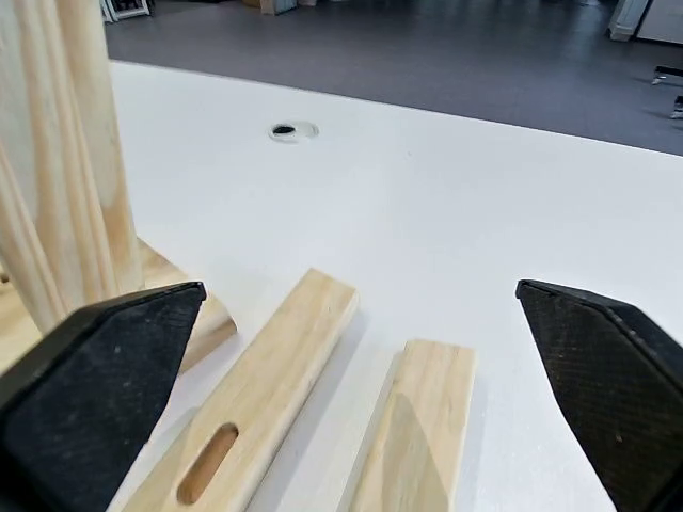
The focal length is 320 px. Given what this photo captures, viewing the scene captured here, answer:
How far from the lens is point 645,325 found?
0.210 feet

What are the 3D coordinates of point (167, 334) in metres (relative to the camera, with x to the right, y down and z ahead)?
(-0.048, 0.016, 0.083)

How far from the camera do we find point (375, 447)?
0.449 ft

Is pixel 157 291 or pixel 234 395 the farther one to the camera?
pixel 234 395

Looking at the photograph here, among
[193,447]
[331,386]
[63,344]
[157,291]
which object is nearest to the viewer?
[63,344]

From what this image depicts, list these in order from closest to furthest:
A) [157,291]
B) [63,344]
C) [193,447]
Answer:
1. [63,344]
2. [157,291]
3. [193,447]

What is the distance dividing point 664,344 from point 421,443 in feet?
0.328

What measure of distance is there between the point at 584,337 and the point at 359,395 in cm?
12.8

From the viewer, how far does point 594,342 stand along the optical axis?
69mm

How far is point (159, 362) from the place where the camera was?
0.079m

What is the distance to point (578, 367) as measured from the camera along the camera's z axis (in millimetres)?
73

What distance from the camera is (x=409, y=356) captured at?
0.164 m

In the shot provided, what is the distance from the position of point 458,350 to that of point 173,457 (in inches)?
5.32

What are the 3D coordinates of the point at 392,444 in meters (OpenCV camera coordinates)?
(0.015, 0.072, 0.136)

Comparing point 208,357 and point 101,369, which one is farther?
point 208,357

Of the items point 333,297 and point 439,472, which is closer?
point 439,472

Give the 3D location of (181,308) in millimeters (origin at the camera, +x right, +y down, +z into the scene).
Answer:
(-48, 10, 90)

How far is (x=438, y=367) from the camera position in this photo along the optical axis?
16.1cm

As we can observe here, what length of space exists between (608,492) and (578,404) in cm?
1.7

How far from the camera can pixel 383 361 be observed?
192 mm

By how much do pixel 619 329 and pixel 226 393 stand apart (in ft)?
0.464

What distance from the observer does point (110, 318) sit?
0.067 meters

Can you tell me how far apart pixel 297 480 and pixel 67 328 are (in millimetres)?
125
